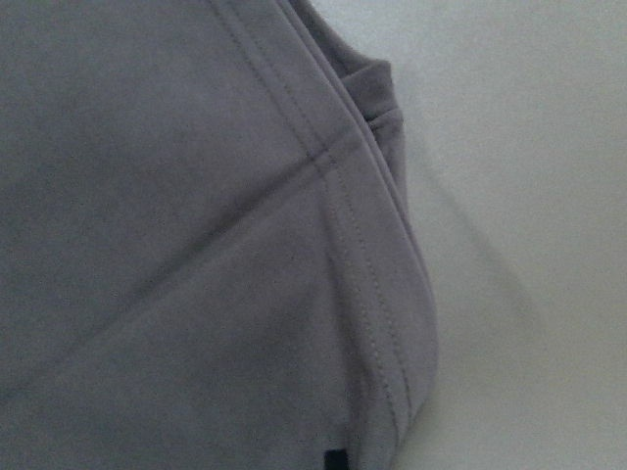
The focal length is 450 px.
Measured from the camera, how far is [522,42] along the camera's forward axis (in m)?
0.174

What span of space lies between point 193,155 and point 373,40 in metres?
0.082

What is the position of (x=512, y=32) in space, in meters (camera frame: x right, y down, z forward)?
(0.076, -0.078, 0.175)

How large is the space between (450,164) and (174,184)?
104 mm

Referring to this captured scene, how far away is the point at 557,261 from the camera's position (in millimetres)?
167

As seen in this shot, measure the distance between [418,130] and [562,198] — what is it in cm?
5.9

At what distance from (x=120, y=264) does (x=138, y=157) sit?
0.135 feet

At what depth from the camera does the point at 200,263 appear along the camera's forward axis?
16.8 centimetres

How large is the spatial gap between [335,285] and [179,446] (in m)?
0.080

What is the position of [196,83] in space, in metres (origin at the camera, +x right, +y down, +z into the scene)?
(-0.045, -0.057, 0.171)

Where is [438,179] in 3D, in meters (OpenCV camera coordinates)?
(0.046, -0.020, 0.170)

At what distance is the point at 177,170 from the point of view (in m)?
0.170

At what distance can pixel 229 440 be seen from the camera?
0.163 metres

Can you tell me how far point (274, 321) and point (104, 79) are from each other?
0.112 m

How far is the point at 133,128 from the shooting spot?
0.172 metres

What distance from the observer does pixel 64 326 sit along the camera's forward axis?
0.167m

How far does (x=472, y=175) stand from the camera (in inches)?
6.70

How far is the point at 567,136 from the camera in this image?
17.1 cm
